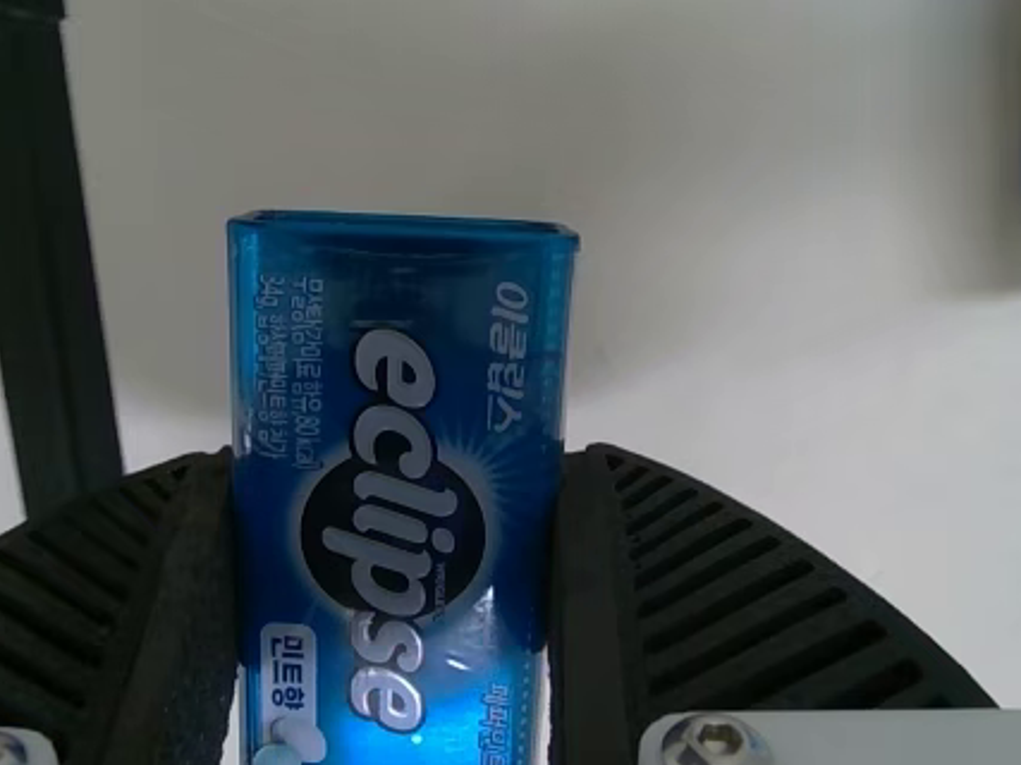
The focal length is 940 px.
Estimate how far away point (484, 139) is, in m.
0.157
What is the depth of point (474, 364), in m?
0.101
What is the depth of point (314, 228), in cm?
9.8
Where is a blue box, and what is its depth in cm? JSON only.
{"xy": [398, 343], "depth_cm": 10.0}
